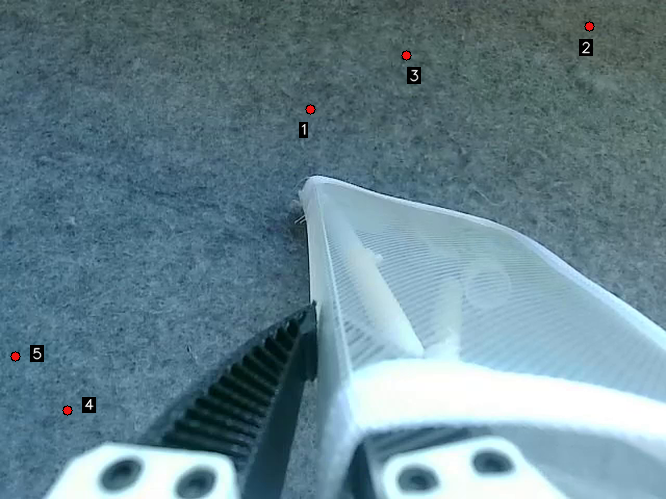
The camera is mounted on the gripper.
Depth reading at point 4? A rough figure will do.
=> Looks like 24cm.
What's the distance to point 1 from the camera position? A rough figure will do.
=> It's about 31cm away.
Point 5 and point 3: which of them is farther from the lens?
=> I'd go with point 3.
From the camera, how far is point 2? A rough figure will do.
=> 36cm from the camera.
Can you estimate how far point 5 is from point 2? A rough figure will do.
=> About 44cm.
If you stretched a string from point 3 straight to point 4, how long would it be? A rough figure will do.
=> Close to 30cm.
